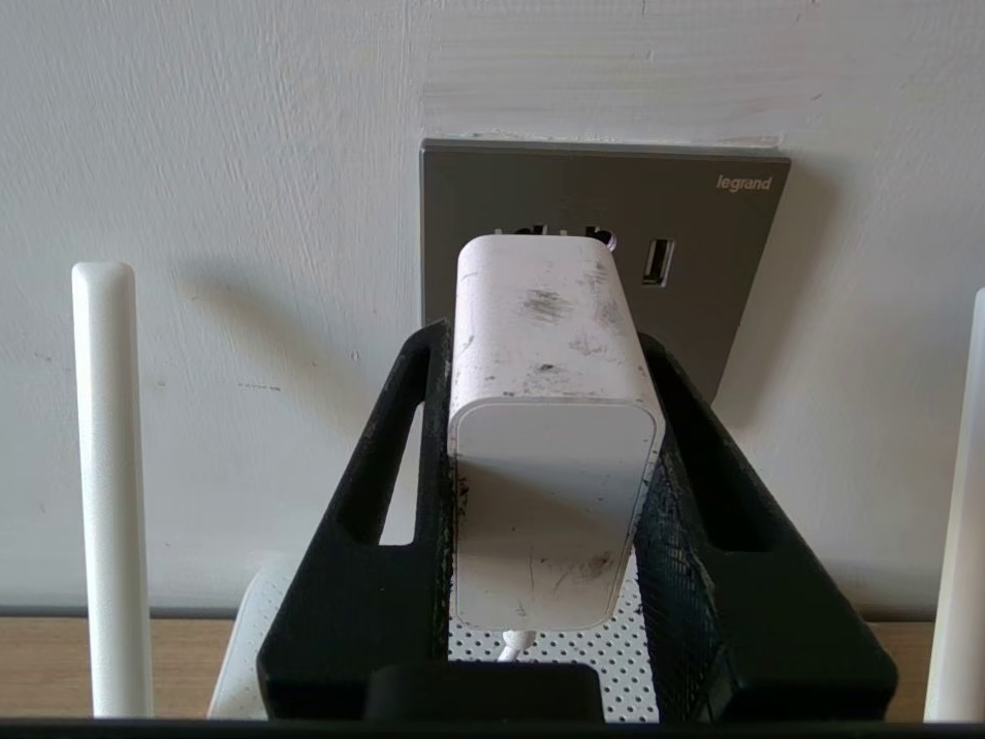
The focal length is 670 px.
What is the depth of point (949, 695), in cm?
18.3
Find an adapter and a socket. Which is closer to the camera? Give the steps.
Adapter: pixel (550, 430), depth ≈ 9.5 cm
Socket: pixel (713, 264), depth ≈ 16.8 cm
Comparison: 9.5 < 16.8
Closer: adapter
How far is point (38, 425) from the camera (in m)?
0.21
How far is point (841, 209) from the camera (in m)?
0.17
